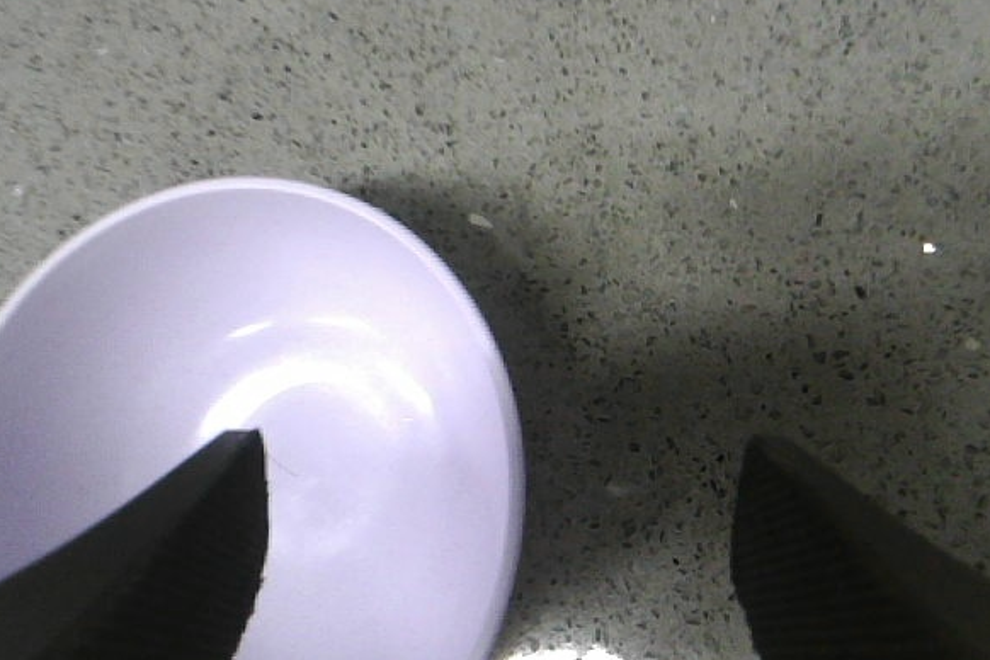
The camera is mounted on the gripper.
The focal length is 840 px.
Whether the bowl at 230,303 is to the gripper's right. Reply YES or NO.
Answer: NO
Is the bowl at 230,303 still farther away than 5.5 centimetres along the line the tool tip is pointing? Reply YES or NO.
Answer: YES
